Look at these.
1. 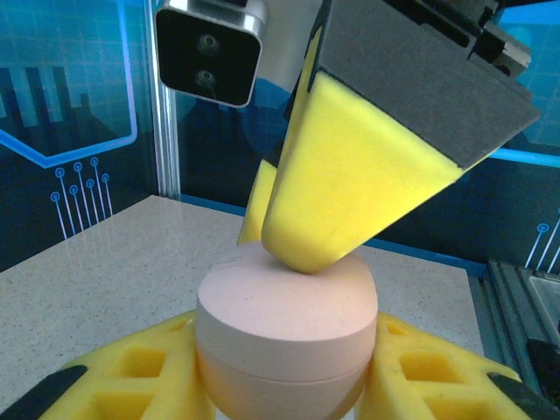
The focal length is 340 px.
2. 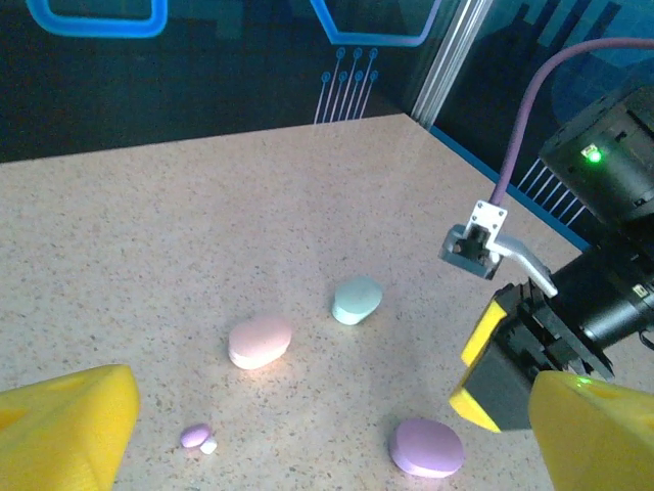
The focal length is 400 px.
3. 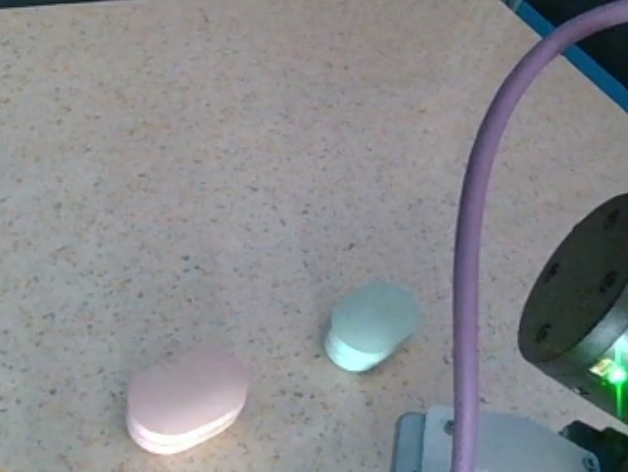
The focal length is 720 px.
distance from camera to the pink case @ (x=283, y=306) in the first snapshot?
2.6 inches.
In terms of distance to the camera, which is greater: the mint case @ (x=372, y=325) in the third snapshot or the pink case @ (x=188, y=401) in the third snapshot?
The mint case.
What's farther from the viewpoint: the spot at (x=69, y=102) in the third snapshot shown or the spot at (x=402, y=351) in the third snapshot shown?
The spot at (x=69, y=102) in the third snapshot shown.
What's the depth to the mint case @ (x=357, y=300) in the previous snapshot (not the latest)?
16.2 inches.
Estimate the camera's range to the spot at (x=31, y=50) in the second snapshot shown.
15.8 inches.
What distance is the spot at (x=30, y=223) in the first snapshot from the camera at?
21.9 inches.
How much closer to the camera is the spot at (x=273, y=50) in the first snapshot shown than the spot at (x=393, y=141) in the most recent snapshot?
16.1 inches.
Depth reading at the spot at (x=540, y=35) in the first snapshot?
19.9 inches.
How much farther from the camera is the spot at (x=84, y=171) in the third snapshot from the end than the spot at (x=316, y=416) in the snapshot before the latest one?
11.5 inches.
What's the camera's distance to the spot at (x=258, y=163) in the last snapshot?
19.6 inches.
